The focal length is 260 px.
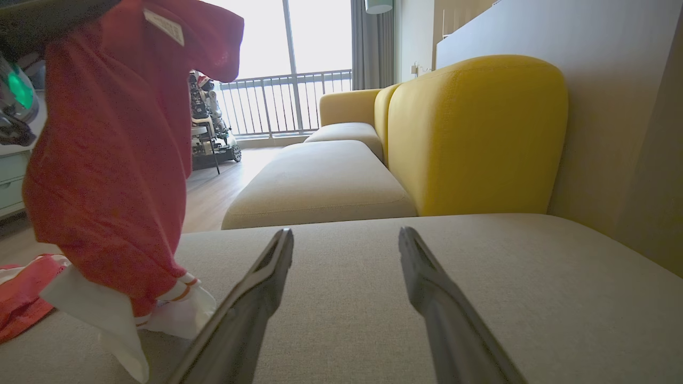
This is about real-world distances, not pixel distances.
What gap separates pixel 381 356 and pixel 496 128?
513 mm

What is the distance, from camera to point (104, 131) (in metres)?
0.162

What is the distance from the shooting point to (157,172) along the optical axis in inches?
7.87

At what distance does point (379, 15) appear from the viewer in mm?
2926

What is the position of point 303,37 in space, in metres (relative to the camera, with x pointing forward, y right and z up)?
(3.211, -0.458, 1.889)

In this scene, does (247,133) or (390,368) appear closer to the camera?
(390,368)

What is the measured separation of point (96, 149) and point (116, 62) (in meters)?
0.059

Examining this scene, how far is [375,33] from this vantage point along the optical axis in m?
2.977

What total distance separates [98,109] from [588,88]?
2.358 ft

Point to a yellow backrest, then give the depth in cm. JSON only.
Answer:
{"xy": [479, 133], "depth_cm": 56.8}

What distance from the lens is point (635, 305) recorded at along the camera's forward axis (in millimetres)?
271

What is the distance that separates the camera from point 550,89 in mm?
510

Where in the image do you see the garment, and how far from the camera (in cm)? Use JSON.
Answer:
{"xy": [106, 175], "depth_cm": 16.8}

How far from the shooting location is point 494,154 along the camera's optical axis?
57.0 cm

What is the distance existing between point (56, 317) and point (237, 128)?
359.0cm

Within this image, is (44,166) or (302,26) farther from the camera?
(302,26)

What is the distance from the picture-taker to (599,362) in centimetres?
21.7

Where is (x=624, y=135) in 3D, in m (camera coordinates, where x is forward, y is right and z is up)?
(0.422, 0.474, 0.093)

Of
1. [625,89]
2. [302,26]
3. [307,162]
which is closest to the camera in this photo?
[625,89]
